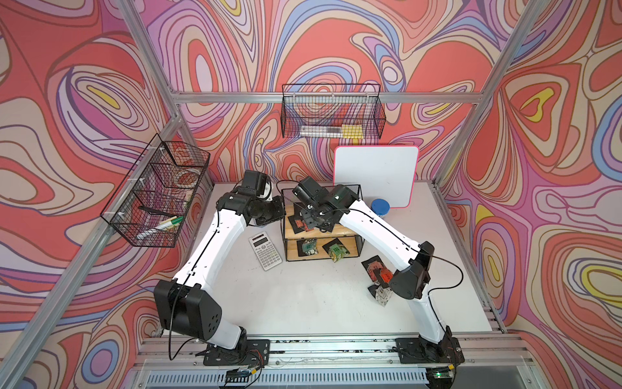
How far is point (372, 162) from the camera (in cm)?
97.1
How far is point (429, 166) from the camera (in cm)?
120.3
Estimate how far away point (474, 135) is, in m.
0.987
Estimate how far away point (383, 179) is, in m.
1.001
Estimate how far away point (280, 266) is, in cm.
93.8
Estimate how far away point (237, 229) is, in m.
0.533
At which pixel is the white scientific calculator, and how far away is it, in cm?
(264, 249), 97.1 cm
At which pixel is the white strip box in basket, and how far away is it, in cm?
(306, 132), 83.6 cm
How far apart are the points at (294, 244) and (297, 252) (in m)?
0.042
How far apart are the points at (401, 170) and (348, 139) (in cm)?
27.6
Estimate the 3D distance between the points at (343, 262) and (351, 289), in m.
0.110
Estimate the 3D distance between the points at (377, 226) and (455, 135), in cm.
80.4
